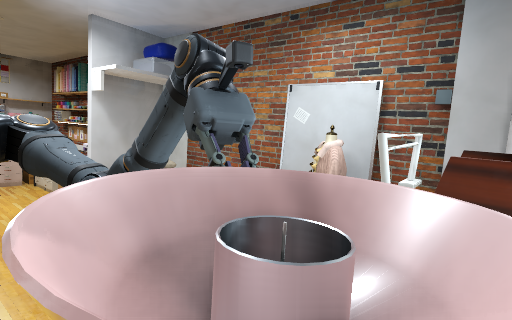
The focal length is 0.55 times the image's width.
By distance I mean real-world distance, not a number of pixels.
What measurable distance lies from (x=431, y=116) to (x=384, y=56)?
62.3cm

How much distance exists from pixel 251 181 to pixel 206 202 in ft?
0.145

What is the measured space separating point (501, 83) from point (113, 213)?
2452 millimetres

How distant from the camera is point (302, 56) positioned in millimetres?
2868

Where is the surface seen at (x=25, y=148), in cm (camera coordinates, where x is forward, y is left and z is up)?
(60.6, 48.2, 2.4)

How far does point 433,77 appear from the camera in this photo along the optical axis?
2206 mm

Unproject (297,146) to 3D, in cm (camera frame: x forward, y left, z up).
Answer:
(287.8, -41.2, 13.4)

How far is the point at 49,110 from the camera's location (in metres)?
6.863

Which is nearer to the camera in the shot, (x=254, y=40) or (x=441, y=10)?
(x=441, y=10)

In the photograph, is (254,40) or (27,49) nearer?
(254,40)

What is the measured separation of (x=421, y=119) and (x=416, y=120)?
1.38 inches

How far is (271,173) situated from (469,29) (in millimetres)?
2405

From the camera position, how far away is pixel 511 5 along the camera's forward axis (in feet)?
6.018

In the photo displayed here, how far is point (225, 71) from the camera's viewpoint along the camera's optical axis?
33.3cm

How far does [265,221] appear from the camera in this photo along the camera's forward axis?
0.609 ft

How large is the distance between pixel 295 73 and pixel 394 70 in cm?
93.0

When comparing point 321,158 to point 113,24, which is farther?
point 113,24

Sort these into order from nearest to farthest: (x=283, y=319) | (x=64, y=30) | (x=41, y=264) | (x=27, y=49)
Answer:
(x=41, y=264)
(x=283, y=319)
(x=64, y=30)
(x=27, y=49)

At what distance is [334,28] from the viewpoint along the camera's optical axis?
2658 mm

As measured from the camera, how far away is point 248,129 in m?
0.358

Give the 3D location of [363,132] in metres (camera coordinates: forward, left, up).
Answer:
(2.495, -0.925, 0.237)

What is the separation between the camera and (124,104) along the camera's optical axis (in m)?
3.823

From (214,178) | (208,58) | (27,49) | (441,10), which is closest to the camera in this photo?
(214,178)
